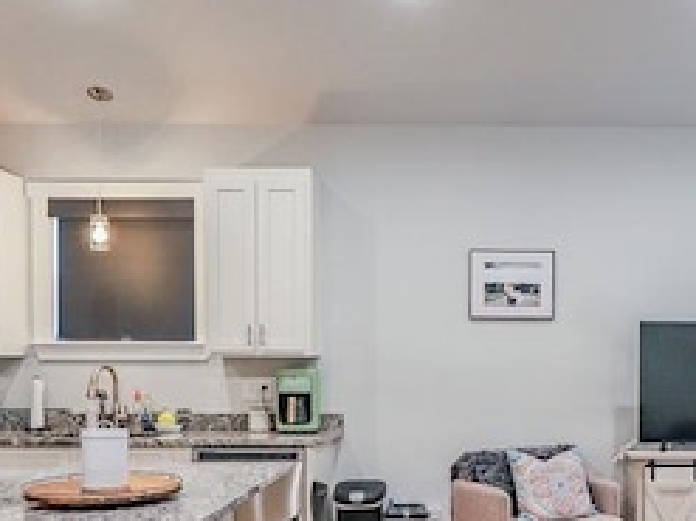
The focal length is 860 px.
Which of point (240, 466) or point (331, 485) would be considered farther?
point (331, 485)

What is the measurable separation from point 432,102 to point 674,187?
1659 mm

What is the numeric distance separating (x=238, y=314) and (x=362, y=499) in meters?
1.36

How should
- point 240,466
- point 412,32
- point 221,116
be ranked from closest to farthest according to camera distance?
1. point 240,466
2. point 412,32
3. point 221,116

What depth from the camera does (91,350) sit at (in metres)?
5.68

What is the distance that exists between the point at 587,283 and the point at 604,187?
2.07ft

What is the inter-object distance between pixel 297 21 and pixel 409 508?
2.82 m

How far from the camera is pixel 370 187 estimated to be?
570 cm

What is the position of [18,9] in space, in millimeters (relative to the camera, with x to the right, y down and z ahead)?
(-1616, -1228, 4911)

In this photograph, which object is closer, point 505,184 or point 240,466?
point 240,466

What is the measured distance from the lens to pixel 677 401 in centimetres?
506

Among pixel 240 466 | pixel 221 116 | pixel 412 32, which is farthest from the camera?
pixel 221 116

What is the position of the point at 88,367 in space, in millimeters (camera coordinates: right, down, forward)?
(-1592, 703, 5694)

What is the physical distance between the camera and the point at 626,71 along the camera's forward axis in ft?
16.4

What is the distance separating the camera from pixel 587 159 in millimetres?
5564

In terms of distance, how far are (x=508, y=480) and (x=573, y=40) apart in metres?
2.55

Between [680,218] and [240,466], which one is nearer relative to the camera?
[240,466]

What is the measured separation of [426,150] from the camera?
568 centimetres

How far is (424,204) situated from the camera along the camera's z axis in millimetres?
5653

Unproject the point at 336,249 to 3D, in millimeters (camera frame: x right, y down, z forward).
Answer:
(-42, -54, 5672)

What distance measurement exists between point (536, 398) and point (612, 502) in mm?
901

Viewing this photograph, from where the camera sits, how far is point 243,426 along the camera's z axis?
5.50 meters

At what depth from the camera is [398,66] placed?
5.15 meters
